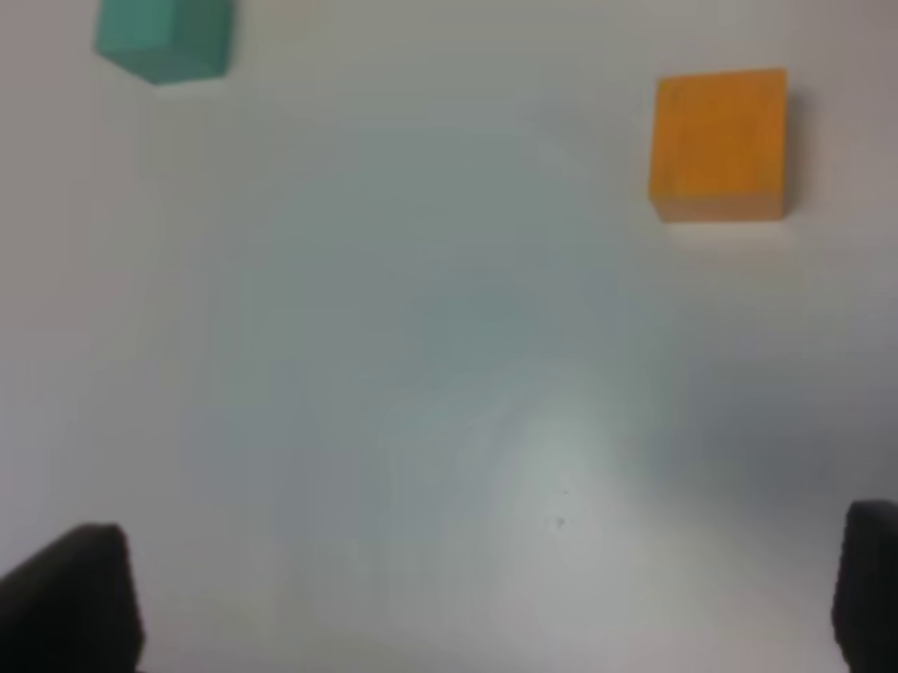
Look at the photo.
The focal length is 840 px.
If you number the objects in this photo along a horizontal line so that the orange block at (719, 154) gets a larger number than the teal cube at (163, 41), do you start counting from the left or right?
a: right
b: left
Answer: b: left
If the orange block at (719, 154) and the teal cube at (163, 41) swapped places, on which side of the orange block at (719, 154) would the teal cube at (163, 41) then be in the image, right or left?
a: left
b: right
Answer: b: right
